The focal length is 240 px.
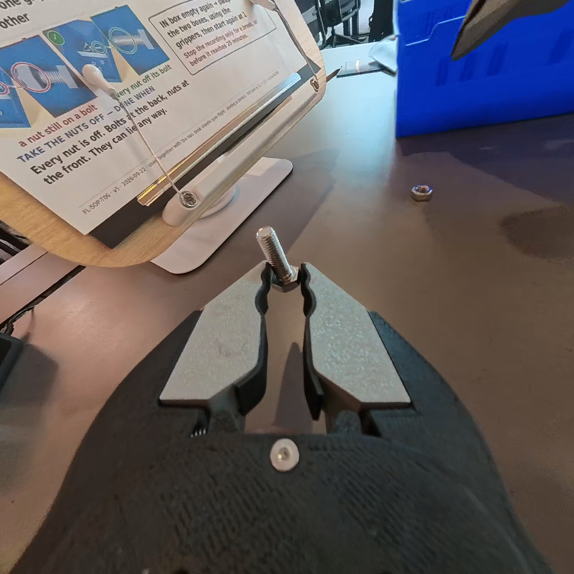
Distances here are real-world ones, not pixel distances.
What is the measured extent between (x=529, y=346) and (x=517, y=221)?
0.373 ft

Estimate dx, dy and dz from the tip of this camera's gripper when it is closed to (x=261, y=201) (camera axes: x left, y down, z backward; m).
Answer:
(0.032, -0.092, -0.150)

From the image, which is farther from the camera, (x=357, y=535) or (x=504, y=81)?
(x=504, y=81)

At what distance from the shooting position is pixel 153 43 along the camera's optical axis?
6.82 inches

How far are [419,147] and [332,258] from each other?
20.0cm

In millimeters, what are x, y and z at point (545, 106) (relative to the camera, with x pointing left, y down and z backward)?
(-273, -191, -254)

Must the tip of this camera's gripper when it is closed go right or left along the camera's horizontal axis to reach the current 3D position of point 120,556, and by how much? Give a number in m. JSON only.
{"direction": "left", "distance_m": 0.026}

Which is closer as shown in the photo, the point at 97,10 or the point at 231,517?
the point at 231,517

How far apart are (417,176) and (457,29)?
0.125 metres

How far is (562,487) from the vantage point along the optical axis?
0.367 ft

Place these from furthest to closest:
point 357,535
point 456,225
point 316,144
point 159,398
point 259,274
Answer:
1. point 316,144
2. point 456,225
3. point 259,274
4. point 159,398
5. point 357,535

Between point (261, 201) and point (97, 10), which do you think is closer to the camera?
point (97, 10)

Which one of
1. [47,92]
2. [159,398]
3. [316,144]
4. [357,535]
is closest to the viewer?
[357,535]

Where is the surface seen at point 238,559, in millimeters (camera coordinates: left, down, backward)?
(8, 43, -38)

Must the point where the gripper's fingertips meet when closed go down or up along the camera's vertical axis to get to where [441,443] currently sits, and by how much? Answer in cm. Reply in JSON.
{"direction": "down", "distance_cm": 5.1}

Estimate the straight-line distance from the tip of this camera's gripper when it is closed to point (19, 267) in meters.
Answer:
0.454

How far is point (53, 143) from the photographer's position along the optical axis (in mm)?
140

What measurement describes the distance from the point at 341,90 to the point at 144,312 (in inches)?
20.57

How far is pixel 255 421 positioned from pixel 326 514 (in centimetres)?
13.1

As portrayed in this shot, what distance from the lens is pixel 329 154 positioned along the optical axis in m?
0.338

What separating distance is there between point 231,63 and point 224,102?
1.52 inches

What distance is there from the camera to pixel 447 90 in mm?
260

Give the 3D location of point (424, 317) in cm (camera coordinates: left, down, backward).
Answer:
(-9.9, 2.2, -17.4)

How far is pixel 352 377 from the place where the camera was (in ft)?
0.230

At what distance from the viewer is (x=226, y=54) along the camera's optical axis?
20.6cm

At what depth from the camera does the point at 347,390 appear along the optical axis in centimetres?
6.6

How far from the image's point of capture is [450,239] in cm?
20.6
